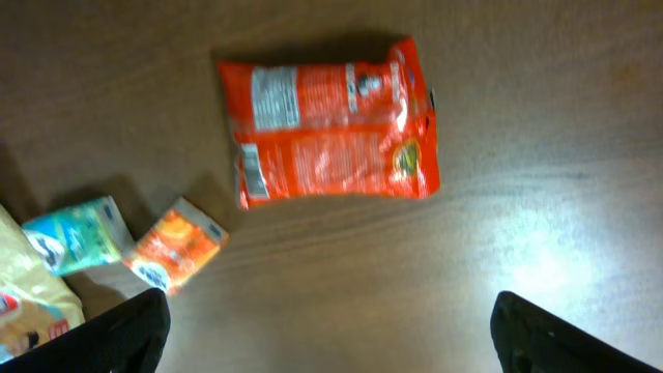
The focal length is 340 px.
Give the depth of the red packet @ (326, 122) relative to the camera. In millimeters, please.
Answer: 226 millimeters from the camera.
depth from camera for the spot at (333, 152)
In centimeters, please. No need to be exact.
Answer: Depth: 23 centimeters.
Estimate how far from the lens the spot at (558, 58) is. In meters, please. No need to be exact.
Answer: Depth: 0.24 meters.
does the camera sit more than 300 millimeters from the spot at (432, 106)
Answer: no
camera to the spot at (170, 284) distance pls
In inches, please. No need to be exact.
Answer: 11 inches or so.
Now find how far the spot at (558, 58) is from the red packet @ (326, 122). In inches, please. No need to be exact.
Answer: Looks like 7 inches.
